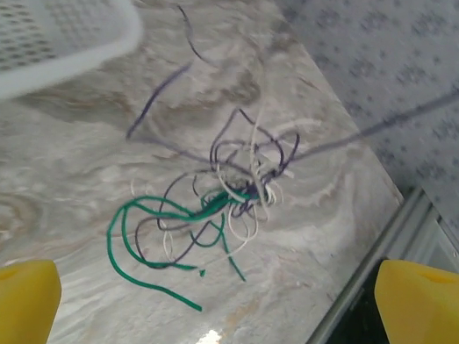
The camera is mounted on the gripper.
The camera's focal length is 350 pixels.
(1) How far away along the pointing direction is the white basket at (27,14) from the gripper fingertips, in centimetres? A rough figure will do. Return JSON.
Solution: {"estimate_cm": 33}
(2) What lateral and vertical jog brings the TCP onto the line toward the white basket at (27,14), in centimetres? A rough figure will do. Return JSON. Positive means right and up.
Solution: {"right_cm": -21, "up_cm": 5}
